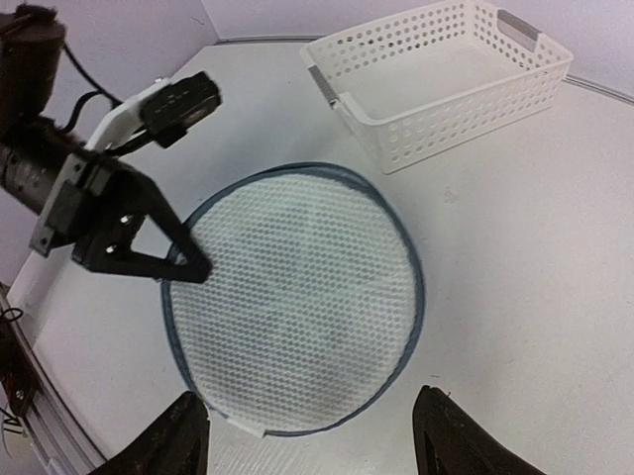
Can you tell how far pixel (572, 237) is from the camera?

Pixel (572, 237) sits 27 cm from the camera.

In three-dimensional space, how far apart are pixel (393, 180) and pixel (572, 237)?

Pixel (393, 180) and pixel (572, 237) sit about 20 cm from each other.

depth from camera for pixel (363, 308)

From where the picture was taken, pixel (363, 308) is about 19 cm away.

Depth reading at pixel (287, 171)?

Pixel (287, 171) sits 20 cm from the camera.

